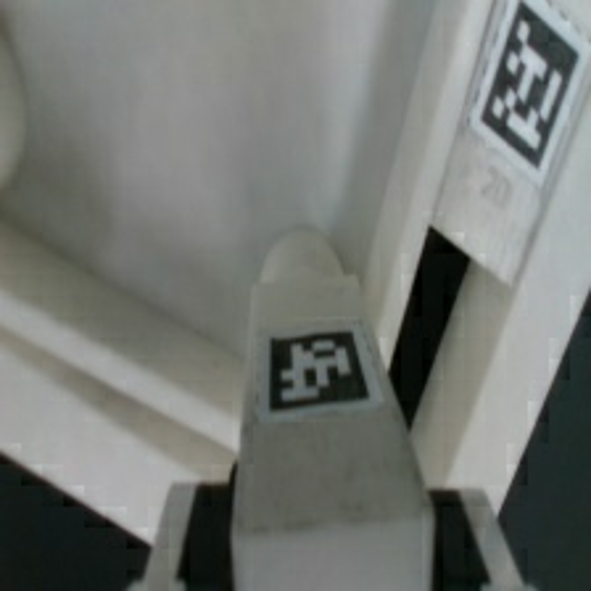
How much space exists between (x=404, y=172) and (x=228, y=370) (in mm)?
72

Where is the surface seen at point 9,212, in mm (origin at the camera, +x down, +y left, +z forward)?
(-15, 99, 143)

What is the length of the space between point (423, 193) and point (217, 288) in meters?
0.074

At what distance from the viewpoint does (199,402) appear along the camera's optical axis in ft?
0.447

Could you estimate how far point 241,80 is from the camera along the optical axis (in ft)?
0.448

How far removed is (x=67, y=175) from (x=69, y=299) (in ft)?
0.078

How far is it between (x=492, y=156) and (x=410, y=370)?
5.9 cm

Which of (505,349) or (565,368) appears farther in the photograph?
(565,368)

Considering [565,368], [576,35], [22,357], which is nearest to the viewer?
[576,35]

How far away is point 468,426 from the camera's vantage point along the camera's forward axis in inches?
5.24

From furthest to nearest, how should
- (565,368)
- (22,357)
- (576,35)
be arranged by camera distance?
1. (565,368)
2. (22,357)
3. (576,35)

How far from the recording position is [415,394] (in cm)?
16.3

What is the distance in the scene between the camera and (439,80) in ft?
0.375

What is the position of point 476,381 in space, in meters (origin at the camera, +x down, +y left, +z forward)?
(0.016, -0.056, 0.133)

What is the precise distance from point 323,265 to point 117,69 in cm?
7.5

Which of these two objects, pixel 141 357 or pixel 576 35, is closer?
pixel 576 35

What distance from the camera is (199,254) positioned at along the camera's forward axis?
14.7 cm

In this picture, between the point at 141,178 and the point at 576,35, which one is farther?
the point at 141,178

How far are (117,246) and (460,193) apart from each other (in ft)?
0.371

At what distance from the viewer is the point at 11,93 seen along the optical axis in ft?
0.435

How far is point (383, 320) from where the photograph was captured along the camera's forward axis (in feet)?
0.411

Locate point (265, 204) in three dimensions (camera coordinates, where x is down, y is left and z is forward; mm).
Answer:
(-17, 12, 145)

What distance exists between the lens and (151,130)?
0.139 m
